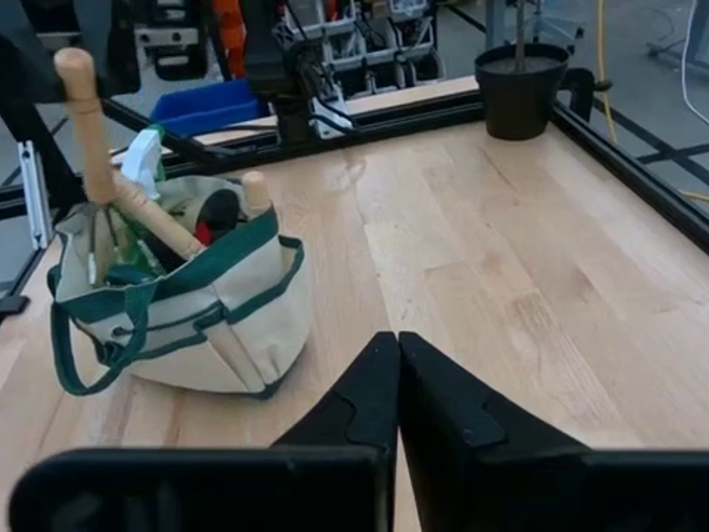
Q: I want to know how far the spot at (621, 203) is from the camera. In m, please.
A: 0.520 meters.
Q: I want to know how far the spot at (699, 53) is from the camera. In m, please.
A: 2.694 meters.
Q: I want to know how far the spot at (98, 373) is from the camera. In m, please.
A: 0.444 meters.
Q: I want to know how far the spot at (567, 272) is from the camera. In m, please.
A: 0.452 meters.
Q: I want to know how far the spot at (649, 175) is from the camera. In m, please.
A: 0.519 meters.
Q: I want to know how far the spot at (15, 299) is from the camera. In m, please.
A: 0.545 meters.
